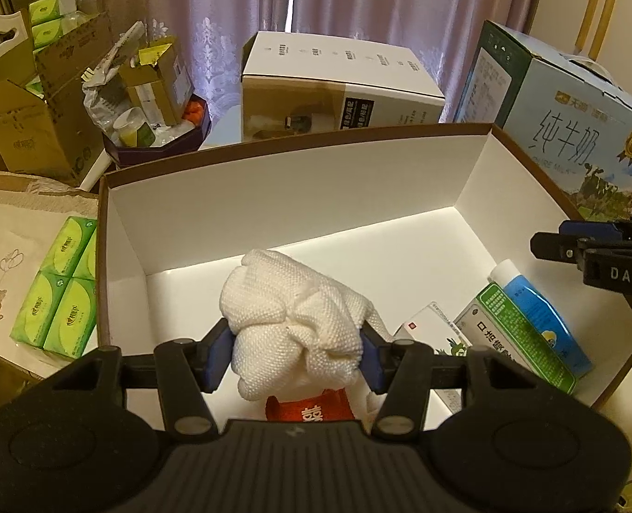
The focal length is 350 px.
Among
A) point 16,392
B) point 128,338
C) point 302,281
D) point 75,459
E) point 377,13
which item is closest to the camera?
point 75,459

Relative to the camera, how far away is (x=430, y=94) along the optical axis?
0.273m

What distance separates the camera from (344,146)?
249mm

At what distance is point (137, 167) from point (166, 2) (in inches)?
50.55

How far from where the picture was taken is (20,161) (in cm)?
67.0

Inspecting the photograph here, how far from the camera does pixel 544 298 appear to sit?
0.276m

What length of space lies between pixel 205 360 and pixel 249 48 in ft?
1.016

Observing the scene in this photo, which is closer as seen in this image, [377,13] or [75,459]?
[75,459]

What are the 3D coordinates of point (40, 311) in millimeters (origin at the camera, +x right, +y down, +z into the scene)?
(-428, 93, 410)

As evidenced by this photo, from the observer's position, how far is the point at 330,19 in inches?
40.37

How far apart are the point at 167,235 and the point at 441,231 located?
10.61 inches

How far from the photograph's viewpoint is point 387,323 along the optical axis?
28.1cm

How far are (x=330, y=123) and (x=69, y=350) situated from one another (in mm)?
451

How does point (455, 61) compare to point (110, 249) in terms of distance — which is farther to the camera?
point (455, 61)

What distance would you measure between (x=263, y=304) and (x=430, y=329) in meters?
0.165

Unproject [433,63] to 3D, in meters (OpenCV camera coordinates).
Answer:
(0.440, -0.700, 1.078)

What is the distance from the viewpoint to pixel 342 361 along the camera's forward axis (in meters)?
0.127

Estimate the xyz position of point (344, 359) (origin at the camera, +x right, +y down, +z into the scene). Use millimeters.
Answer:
(11, 39, 127)

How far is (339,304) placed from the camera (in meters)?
0.133

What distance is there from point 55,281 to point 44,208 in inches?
13.88

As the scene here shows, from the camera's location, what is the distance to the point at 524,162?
269mm

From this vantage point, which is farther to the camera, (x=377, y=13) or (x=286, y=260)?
(x=377, y=13)

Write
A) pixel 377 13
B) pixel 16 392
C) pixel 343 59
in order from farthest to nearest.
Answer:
1. pixel 377 13
2. pixel 16 392
3. pixel 343 59
